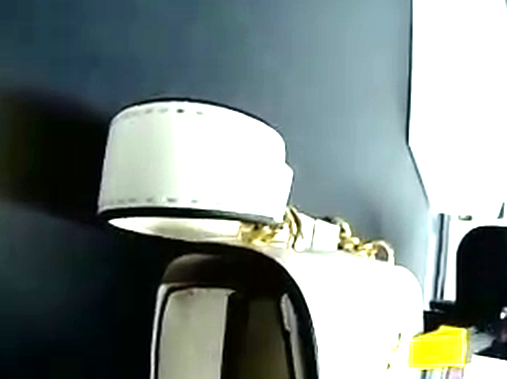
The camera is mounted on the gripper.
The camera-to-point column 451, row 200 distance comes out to 67.1 cm.
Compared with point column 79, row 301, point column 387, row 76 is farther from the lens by 30.4 cm.
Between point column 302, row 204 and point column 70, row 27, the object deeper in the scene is point column 302, row 204.
